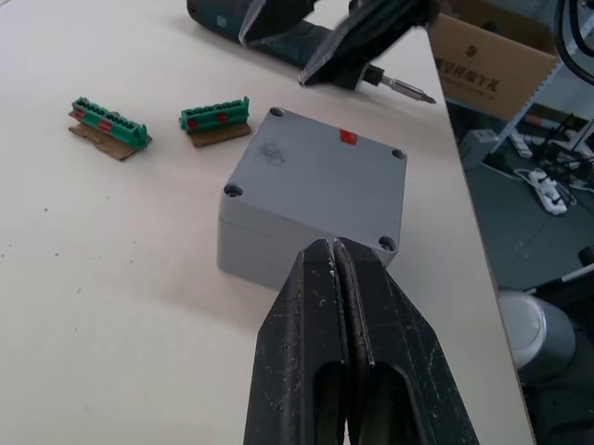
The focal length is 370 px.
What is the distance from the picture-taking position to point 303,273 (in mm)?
75

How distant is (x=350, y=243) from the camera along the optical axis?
0.282 feet

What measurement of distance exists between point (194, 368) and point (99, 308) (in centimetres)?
5.2

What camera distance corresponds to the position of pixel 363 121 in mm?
307

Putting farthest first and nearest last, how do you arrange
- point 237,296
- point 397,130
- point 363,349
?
point 397,130 > point 237,296 > point 363,349

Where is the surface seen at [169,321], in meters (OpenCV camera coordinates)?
(-0.060, 0.046, 0.169)

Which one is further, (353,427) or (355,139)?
(355,139)

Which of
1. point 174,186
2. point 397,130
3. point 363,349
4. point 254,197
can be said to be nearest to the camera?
point 363,349

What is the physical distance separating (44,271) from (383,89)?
1.002 feet

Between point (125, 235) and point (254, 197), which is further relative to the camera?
point (125, 235)

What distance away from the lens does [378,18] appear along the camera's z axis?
0.168 metres

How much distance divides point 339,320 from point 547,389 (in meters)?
0.349

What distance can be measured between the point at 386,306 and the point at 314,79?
0.476ft

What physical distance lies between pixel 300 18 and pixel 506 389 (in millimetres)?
239

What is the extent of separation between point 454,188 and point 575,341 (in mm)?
192

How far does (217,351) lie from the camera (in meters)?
0.166

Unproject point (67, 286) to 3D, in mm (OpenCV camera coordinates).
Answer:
(-107, 30, 168)

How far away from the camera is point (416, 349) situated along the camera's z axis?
6.2 centimetres

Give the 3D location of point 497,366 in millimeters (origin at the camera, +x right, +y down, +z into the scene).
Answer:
(112, 81, 203)

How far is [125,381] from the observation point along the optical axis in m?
0.150

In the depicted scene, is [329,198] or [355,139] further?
[355,139]

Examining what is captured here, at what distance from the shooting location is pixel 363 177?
17.8 cm

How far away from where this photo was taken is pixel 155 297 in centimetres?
17.4
